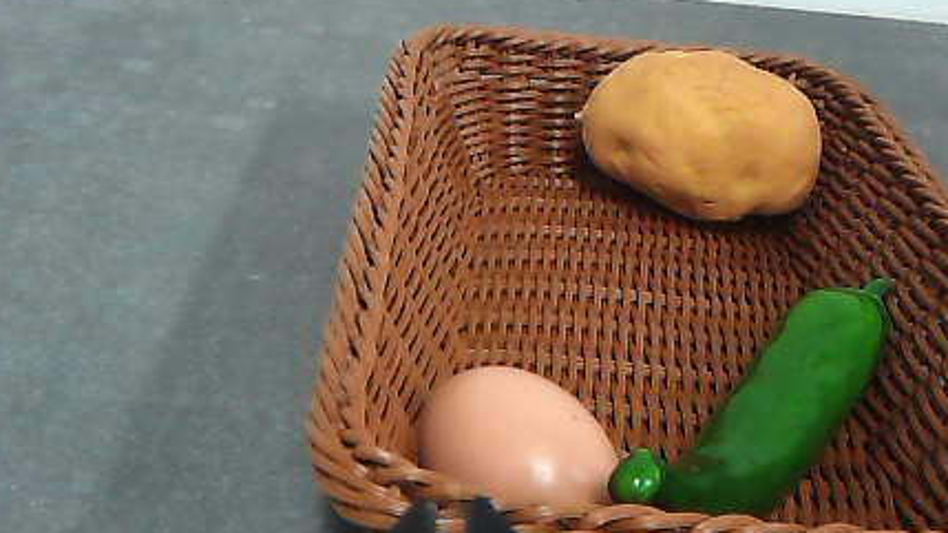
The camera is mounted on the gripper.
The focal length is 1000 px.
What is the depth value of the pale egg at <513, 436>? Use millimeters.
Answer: 249
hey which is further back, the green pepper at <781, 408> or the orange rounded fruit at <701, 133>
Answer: orange rounded fruit
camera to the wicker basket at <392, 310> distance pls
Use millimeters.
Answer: 271
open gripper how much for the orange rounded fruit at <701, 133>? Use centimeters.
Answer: 6.3
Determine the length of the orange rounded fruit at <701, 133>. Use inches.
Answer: 3.6
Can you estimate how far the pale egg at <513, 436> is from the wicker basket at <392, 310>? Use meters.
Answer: 0.049
